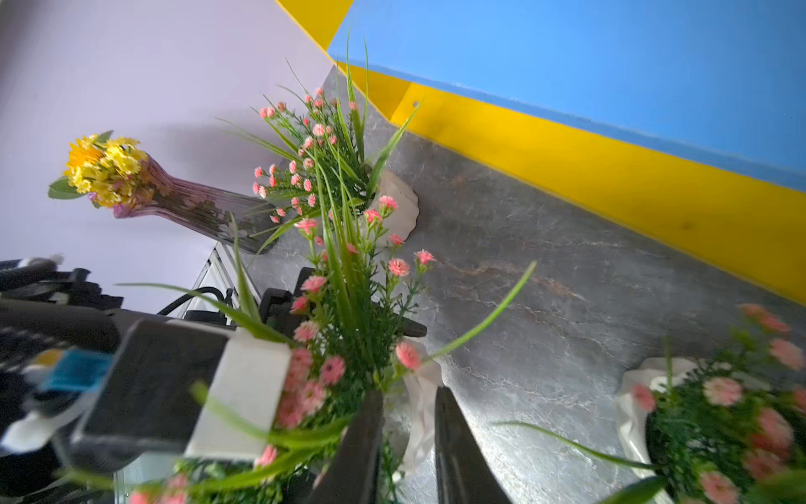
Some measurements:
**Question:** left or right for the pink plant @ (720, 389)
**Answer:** right

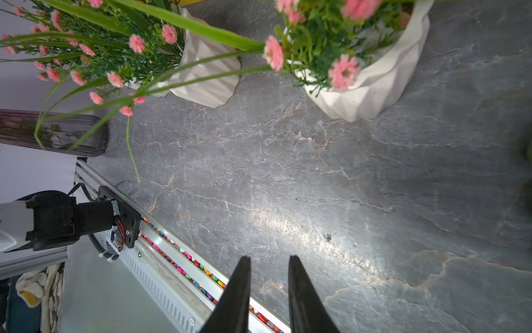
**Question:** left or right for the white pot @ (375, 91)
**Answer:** right

